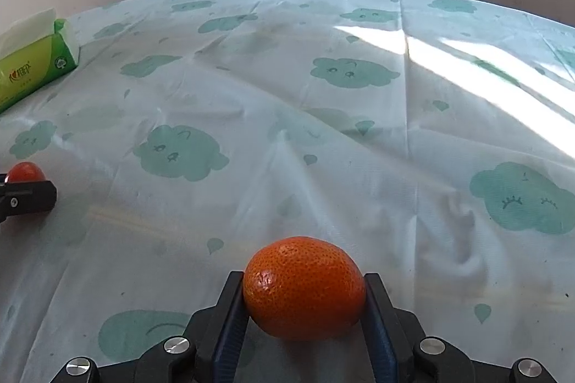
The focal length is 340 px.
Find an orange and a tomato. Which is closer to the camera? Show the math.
Orange: at (302, 286), depth ≈ 9.5 cm
Tomato: at (21, 172), depth ≈ 15.7 cm
Compare the depths: 9.5 < 15.7
Closer: orange
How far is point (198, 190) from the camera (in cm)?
17.0
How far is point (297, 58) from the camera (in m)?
0.256
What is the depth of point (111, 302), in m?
0.130
